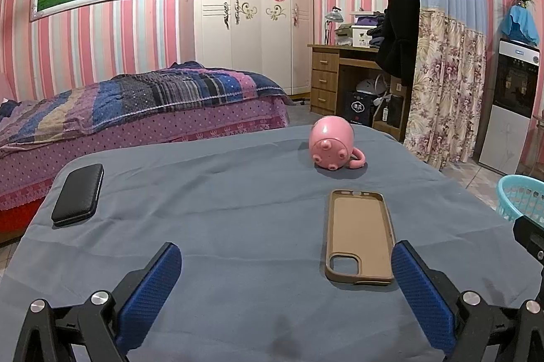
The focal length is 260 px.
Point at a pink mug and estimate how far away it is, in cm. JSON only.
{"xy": [332, 136], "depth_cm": 39.8}
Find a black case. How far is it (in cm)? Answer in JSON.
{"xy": [79, 194], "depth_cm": 31.0}
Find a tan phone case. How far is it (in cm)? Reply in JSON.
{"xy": [359, 231], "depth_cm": 28.3}
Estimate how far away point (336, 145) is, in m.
0.40
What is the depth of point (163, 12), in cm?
235.4
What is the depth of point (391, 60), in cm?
165.7
